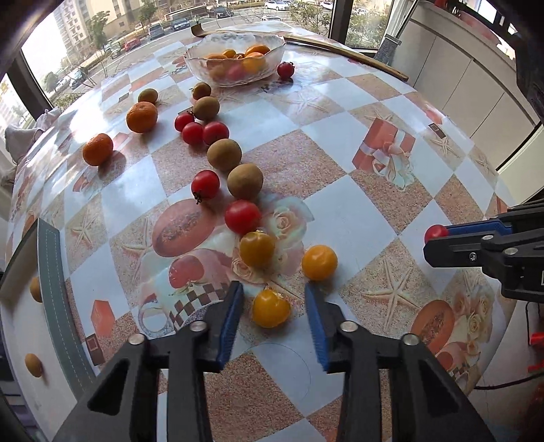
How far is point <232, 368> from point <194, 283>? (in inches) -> 2.4 in
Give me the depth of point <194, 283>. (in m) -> 0.128 m
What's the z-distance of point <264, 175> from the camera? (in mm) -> 158 mm
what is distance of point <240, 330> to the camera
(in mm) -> 119 mm
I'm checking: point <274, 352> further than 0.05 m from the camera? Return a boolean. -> True
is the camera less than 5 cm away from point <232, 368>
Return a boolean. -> False
